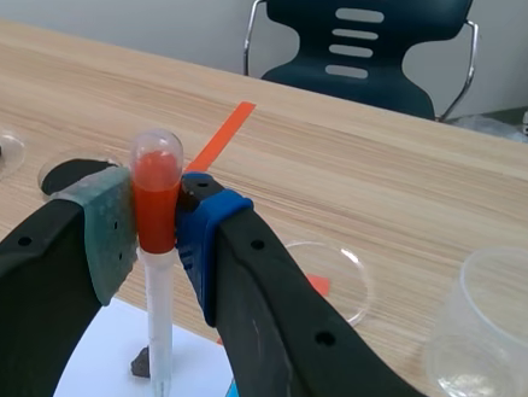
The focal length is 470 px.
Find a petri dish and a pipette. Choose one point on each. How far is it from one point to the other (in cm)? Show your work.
Petri dish: pixel (335, 272), depth ≈ 40.7 cm
Pipette: pixel (157, 234), depth ≈ 11.3 cm
Offset in the image plane ≈ 14.4 cm
Depth offset = 40.7 - 11.3 = 29.4 cm
Total distance = sqrt(offset in the image plane^2 + depth offset^2) = sqrt(14.4^2 + 29.4^2) = 32.7 cm
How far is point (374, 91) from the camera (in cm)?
118.8
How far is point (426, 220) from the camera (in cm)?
45.4
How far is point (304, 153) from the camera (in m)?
0.531
